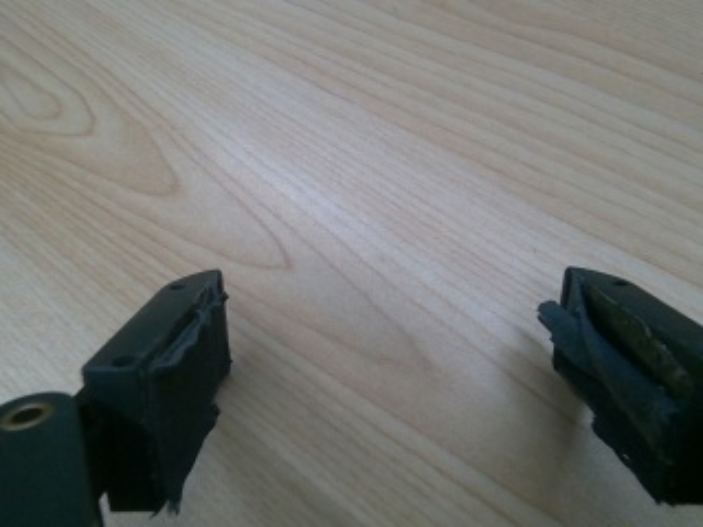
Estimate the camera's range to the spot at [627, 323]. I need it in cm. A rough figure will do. 7 centimetres
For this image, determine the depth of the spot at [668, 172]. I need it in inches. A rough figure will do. 5 inches
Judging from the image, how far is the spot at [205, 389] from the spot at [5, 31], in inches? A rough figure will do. 6 inches
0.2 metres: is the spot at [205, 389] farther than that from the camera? no
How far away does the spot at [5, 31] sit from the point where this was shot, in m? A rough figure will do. 0.16 metres
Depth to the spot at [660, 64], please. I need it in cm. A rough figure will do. 15 centimetres
